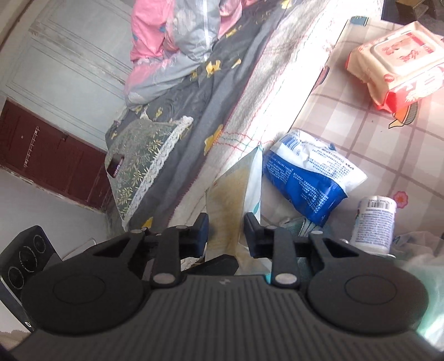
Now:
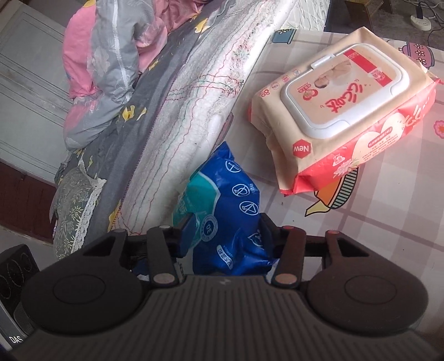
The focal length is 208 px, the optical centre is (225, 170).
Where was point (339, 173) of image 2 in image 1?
[408, 99]
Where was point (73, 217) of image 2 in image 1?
[151, 149]
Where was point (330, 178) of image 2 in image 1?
[403, 102]
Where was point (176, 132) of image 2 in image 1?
[290, 68]
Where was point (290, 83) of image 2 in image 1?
[376, 45]
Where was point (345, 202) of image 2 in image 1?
[412, 121]
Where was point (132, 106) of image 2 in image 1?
[218, 61]
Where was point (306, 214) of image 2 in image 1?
[389, 127]
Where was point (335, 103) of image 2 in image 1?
[404, 58]
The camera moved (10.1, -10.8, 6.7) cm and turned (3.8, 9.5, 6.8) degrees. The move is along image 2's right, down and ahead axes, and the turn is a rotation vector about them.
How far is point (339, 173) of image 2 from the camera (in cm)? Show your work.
Match in image 1: (408, 99)
Lens distortion: too large to triangulate
Depth by eye: about 15.7 cm
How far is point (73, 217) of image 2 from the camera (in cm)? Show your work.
Match in image 1: (151, 149)
Lens distortion: too large to triangulate
Depth by eye: about 40.7 cm
